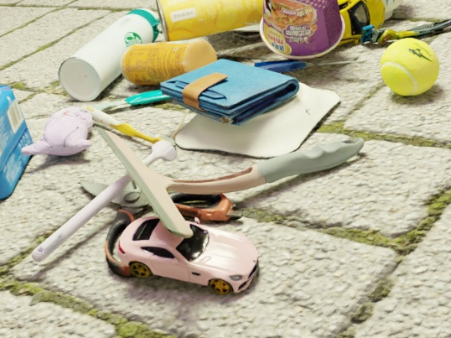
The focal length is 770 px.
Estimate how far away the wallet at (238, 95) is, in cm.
87.6
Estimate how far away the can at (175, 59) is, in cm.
103.3
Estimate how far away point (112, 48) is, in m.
1.11
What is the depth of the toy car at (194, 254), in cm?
64.3
